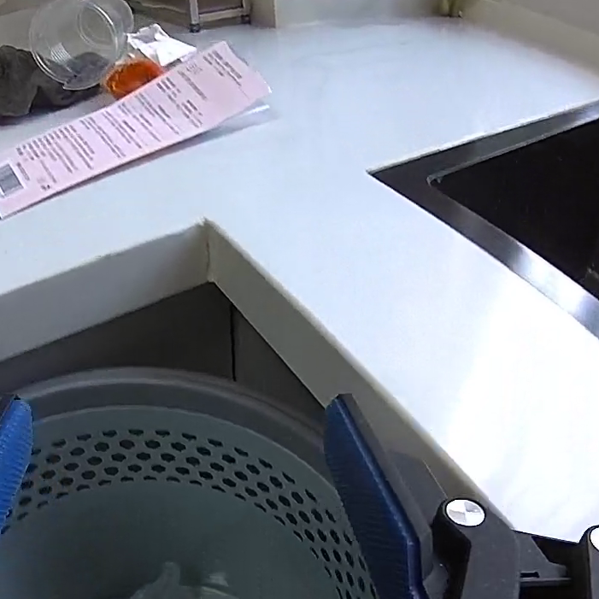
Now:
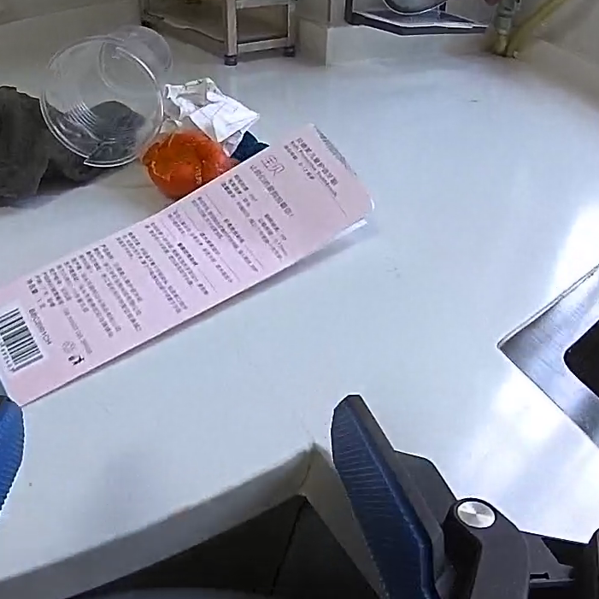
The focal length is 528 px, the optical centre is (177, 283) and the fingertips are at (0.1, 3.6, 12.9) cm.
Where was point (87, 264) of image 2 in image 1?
[58, 136]
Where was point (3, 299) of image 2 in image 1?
out of view
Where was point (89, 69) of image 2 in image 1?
[67, 24]
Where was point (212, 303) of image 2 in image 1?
[144, 153]
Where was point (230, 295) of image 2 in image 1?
[157, 148]
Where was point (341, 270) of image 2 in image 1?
[248, 138]
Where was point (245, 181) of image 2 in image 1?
[173, 80]
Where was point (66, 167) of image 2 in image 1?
[51, 93]
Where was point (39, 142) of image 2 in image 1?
[31, 78]
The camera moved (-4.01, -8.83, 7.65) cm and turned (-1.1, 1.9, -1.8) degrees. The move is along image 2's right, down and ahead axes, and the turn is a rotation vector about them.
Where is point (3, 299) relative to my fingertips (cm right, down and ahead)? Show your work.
In image 1: out of view, so can't triangulate
Estimated depth ≈ 21.0 cm
Right of the camera ≈ -7.2 cm
Down from the camera ≈ 0.7 cm
Offset = (right, down, depth) − fingertips = (-7.2, 0.7, 21.0) − (0.1, 3.6, 12.9) = (-7.3, -2.9, 8.1) cm
If I closed now, would that point be between the fingertips? no
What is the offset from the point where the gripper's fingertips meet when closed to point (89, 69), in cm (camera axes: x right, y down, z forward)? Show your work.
In image 1: (67, 24)
Lens distortion: too large to triangulate
Estimated depth ≈ 25.2 cm
Right of the camera ≈ -4.5 cm
Down from the camera ≈ -11.0 cm
Offset = (right, down, depth) − fingertips = (-4.5, -11.0, 25.2) − (0.1, 3.6, 12.9) = (-4.6, -14.6, 12.3) cm
If I closed now, would that point be between the fingertips? no
